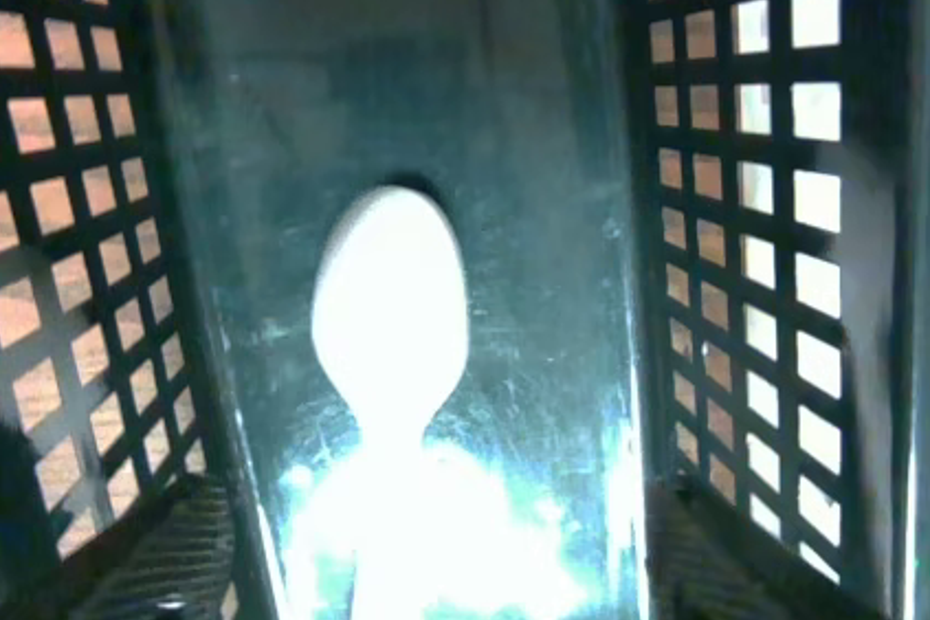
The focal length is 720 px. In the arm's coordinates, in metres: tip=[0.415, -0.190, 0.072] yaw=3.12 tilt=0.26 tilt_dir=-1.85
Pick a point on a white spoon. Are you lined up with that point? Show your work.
White spoon: at (388, 300)
Spot straight below the gripper: (403, 369)
Error right in the image ≈ -0.003 m
Error up in the image ≈ 0.015 m
Image right, in the arm's axes = (cos(yaw), sin(yaw)) = (cos(3.12), sin(3.12)) = (-1.000, 0.022)
Image up, in the arm's axes = (-sin(yaw), cos(yaw)) = (-0.022, -1.000)
Move = error right × image right + error up × image up = -0.003 × (-1.000, 0.022) + 0.015 × (-0.022, -1.000) = (0.003, -0.015) m
Target = tip + move = (0.415, -0.190) + (0.003, -0.015) = (0.418, -0.205) m
Distance to move = √(0.003² + (-0.015)²) = 0.015 m
Lined up (within 0.02 m)? 0.015 < 0.02, so yes
